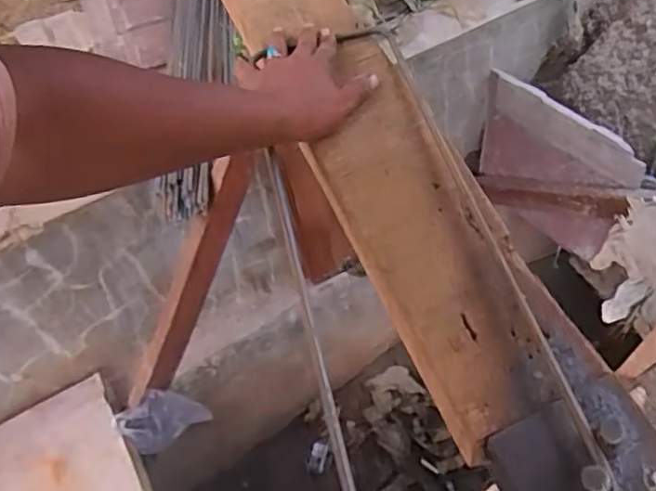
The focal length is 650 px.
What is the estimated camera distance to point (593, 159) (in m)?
1.239

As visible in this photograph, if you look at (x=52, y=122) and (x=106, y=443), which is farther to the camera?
(x=106, y=443)

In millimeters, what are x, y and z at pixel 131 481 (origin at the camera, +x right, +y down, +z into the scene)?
(-344, 411, 1280)

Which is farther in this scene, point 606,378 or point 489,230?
point 489,230

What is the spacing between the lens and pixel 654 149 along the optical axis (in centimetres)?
122.8

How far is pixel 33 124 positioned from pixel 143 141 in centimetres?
7.5

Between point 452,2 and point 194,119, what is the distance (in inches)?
40.70

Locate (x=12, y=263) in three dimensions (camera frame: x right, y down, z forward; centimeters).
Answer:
(-49.9, 2.0, 110.7)

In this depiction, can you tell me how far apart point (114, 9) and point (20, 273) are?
613mm

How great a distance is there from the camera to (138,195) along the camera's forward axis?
1161 mm

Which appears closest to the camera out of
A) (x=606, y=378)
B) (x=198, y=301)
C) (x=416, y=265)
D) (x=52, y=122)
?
(x=52, y=122)

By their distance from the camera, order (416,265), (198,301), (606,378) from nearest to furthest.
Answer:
(606,378)
(416,265)
(198,301)

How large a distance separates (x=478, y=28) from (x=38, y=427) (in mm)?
1153

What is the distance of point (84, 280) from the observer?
1225 millimetres

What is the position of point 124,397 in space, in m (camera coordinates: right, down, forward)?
(-0.406, 0.299, 1.434)

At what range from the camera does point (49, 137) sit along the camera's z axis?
382mm

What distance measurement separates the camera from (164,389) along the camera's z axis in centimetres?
135.7

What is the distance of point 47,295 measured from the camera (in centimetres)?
119.1

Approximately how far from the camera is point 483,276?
0.483 m

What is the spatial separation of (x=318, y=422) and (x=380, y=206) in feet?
4.604

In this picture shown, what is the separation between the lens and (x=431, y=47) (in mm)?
1269

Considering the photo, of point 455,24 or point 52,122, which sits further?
point 455,24

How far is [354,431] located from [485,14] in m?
1.145
